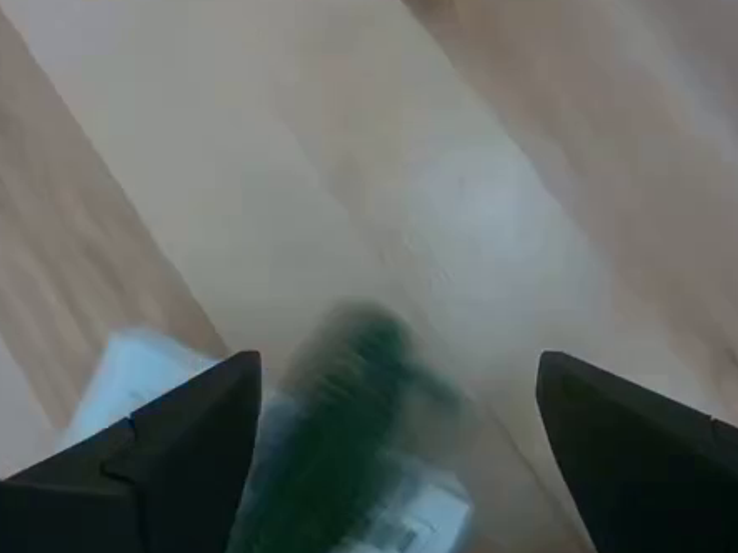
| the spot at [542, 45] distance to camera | 14 centimeters |
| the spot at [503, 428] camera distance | 13 centimeters |
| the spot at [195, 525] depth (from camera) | 7 centimeters |
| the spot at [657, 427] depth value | 7 centimeters |
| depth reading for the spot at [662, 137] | 13 centimeters |
